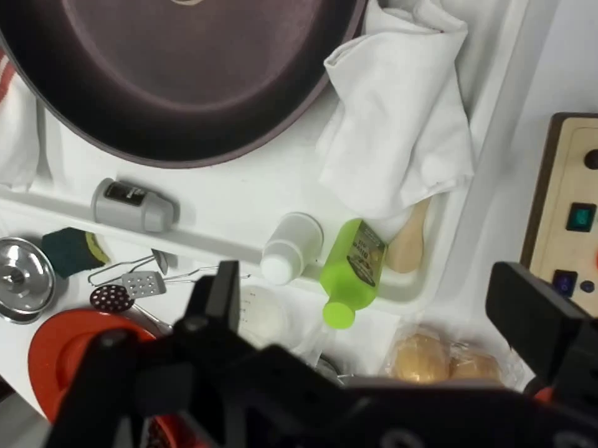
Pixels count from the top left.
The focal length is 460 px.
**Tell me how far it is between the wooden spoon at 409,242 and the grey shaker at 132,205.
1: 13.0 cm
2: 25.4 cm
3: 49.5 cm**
2: 25.4 cm

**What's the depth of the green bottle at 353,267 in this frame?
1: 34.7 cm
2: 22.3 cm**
1: 34.7 cm

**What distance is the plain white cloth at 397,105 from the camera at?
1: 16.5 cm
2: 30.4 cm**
2: 30.4 cm

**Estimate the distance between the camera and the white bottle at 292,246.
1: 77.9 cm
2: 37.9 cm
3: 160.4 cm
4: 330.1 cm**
2: 37.9 cm

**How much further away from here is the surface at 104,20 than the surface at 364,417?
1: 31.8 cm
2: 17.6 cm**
1: 31.8 cm

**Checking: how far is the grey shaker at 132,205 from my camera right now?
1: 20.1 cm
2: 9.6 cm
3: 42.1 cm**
3: 42.1 cm

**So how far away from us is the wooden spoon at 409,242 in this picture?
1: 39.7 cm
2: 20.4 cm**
1: 39.7 cm

